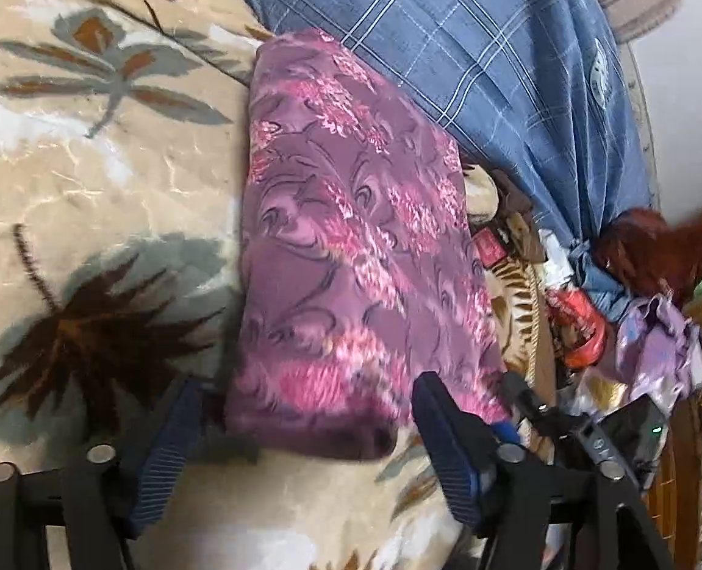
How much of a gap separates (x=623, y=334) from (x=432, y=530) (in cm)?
62.0

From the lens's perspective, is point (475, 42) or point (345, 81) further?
point (475, 42)

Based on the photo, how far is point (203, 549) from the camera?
13.2cm

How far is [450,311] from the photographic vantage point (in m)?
0.25

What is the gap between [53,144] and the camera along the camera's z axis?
124 mm

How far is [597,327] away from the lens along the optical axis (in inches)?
23.84

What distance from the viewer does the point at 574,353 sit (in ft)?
1.96

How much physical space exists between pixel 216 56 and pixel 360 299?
0.23 m

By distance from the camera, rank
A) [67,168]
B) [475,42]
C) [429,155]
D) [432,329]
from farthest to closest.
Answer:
[475,42]
[429,155]
[432,329]
[67,168]

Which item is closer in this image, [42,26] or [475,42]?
[42,26]

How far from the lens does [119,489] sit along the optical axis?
0.06m

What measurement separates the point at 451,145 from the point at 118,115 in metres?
0.30

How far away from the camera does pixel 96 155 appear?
14.1 centimetres

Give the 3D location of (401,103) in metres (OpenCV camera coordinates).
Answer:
(0.043, -0.144, 0.276)

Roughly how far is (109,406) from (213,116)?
0.631ft

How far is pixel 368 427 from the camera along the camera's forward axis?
0.14 m

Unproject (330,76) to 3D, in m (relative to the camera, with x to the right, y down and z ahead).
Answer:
(-0.010, -0.137, 0.221)

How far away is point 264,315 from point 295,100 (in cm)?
13.0

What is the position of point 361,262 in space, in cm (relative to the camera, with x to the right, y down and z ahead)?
(0.5, -1.0, 16.6)

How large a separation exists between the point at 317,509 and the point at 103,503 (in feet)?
0.50

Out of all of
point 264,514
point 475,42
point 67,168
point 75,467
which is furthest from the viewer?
point 475,42

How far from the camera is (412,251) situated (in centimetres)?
23.0

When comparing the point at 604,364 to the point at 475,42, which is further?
the point at 604,364
